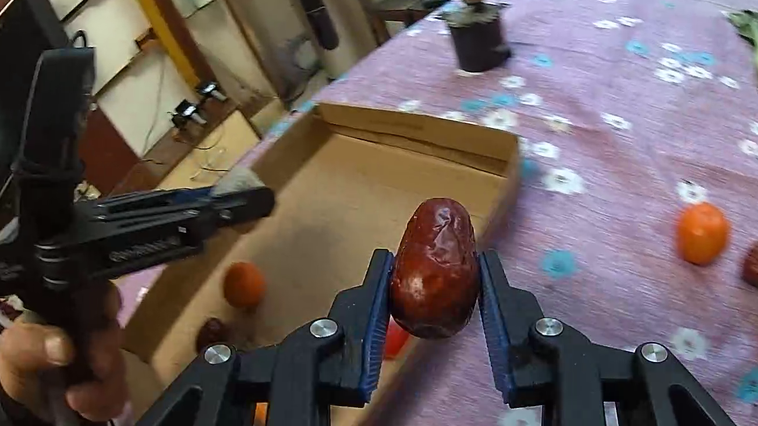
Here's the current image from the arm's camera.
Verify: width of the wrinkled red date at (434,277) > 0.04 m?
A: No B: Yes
A
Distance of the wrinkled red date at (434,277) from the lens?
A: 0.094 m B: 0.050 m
A
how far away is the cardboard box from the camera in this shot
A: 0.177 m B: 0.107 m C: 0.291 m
C
